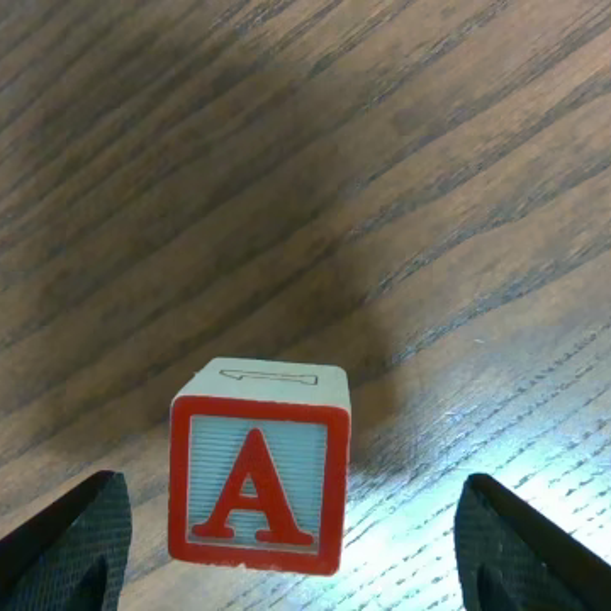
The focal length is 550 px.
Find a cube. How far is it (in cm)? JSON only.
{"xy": [262, 409], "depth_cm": 8.6}
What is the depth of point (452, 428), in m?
0.12
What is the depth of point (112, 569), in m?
0.09
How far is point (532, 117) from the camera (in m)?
0.11
